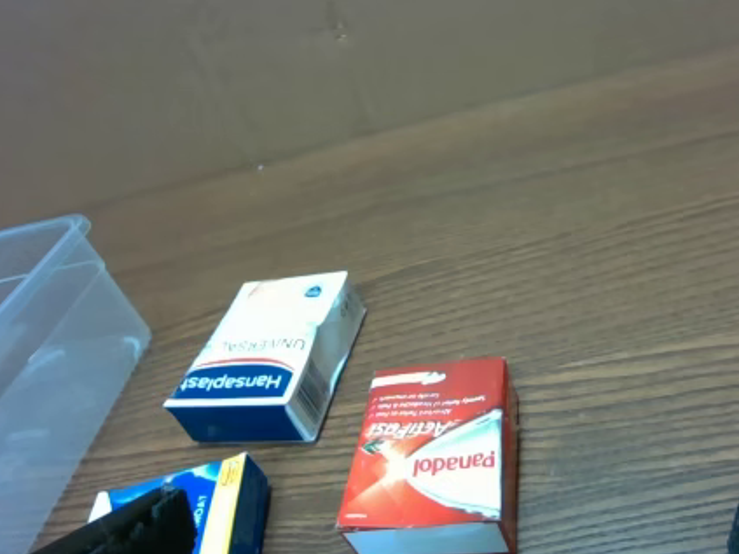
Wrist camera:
Horizontal direction for moving the container at (23, 325) to the red box at (430, 497)? (left/right)
Right
Where is the red box at (430, 497) vertically in the frame compared to the container at (23, 325), up or down?
Down
